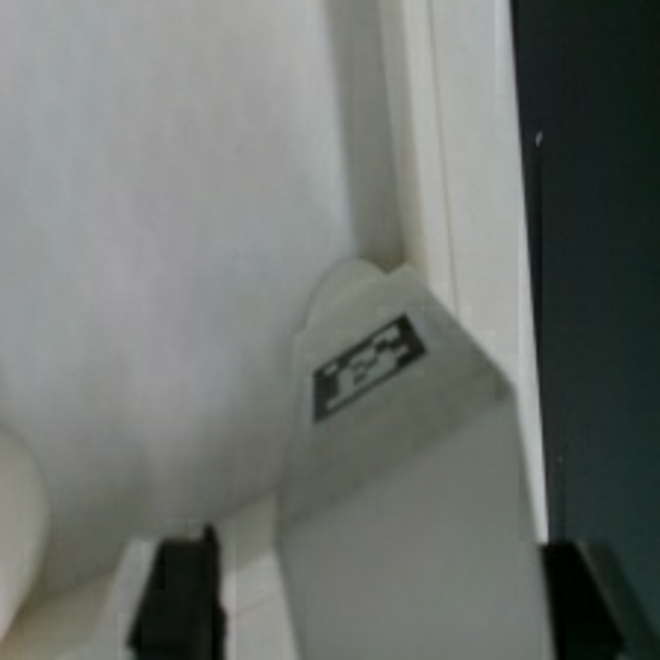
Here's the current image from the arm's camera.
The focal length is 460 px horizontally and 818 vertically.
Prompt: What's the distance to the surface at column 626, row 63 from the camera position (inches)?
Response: The camera is 6.1 in from the surface at column 626, row 63.

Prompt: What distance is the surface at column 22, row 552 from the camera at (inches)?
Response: 5.3 in.

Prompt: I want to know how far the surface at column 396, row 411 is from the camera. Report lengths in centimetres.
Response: It's 7.2 cm away.

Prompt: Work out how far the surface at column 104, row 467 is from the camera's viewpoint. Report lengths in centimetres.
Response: Around 14.4 cm.

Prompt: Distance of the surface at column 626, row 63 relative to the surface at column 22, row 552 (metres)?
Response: Roughly 0.206 m.

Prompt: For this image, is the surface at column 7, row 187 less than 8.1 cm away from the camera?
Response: No

